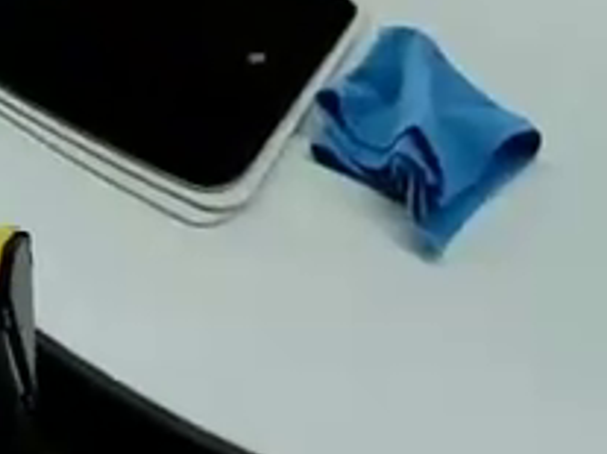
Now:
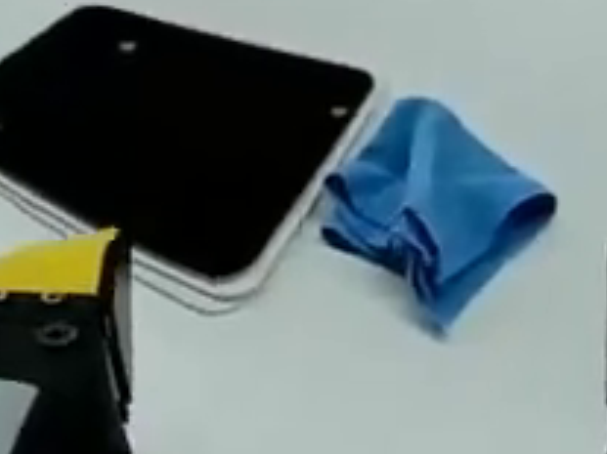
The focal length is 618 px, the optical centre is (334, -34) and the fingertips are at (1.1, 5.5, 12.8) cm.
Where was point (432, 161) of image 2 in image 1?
[429, 87]
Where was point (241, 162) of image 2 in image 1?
[224, 73]
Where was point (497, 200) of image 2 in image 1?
[486, 132]
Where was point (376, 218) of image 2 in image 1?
[367, 139]
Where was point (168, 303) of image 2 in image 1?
[151, 211]
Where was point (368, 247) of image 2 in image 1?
[359, 167]
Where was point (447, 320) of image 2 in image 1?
[442, 243]
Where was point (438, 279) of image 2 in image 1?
[439, 200]
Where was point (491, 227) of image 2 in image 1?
[483, 156]
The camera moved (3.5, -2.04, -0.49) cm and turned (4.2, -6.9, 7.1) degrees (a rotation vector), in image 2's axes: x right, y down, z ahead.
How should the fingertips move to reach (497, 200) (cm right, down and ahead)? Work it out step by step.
Same point in image 1: (486, 132)
Lens distortion: significant, but it mostly cancels in the depth
Corrected for the turn = (486, 132) rotated by (-4.2, 6.9, -7.1) degrees = (596, 163)
Parallax in x = 596 - 497 = 99 px
Pixels from centre = 596 - 334 = 262 px
Depth = (focal length × move right - pixels from centre × move ahead) / parallax = (618 × 3.5 - 262 × (-0.49)) / 99 = (2163 - (-128.38)) / 99 = 2291.38 / 99 = 23.1 cm
Right of the camera ≈ 6.6 cm
Down from the camera ≈ 9.5 cm
From the fingertips = (right, down, depth) - fingertips = (6.6, 9.5, 23.1) - (1.1, 5.5, 12.8) = (5.5, 4.0, 10.3) cm
If I closed now, would that point be between the fingertips? no
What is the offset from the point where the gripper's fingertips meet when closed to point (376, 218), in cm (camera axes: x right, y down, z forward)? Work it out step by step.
Same point in image 1: (367, 139)
Lens distortion: significant, but it mostly cancels in the depth
Corrected for the turn = (367, 139) rotated by (-4.2, 6.9, -7.1) degrees = (469, 182)
Parallax in x = 469 - 376 = 93 px
Pixels from centre = 469 - 334 = 135 px
Depth = (focal length × move right - pixels from centre × move ahead) / parallax = (618 × 3.5 - 135 × (-0.49)) / 93 = (2163 - (-66.15)) / 93 = 2229.15 / 93 = 24.0 cm
Right of the camera ≈ 1.7 cm
Down from the camera ≈ 10.4 cm
From the fingertips = (right, down, depth) - fingertips = (1.7, 10.4, 24.0) - (1.1, 5.5, 12.8) = (0.6, 4.9, 11.2) cm
If I closed now, would that point be between the fingertips? no
